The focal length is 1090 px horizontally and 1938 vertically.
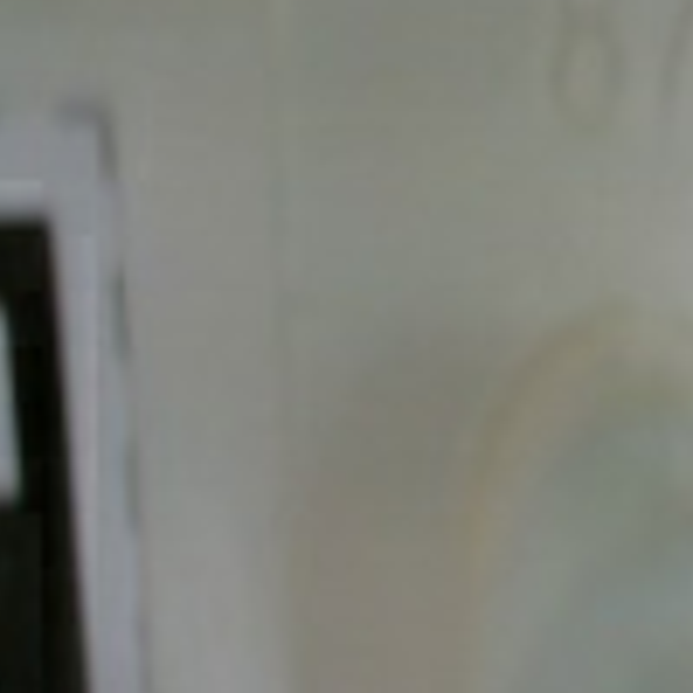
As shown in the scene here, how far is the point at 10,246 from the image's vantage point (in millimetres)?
52

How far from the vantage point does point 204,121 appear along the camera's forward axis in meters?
0.050

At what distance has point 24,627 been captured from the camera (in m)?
0.056

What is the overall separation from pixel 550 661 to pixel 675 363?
0.036 feet

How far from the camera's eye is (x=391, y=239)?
0.047m

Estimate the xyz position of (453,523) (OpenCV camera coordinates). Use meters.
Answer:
(0.005, 0.004, 0.049)

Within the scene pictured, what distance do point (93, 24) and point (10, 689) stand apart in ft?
0.063

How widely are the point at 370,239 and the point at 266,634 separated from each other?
0.045ft

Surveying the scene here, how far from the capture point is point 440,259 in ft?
0.155

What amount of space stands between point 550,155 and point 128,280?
2.0 cm

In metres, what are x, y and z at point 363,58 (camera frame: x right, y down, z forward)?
(0.001, -0.007, 0.046)

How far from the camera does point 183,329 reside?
0.171 feet

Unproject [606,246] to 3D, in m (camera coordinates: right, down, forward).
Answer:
(0.011, -0.002, 0.046)

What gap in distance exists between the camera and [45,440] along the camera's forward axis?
0.054 m

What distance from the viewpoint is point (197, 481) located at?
0.054 meters

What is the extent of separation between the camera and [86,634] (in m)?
0.056
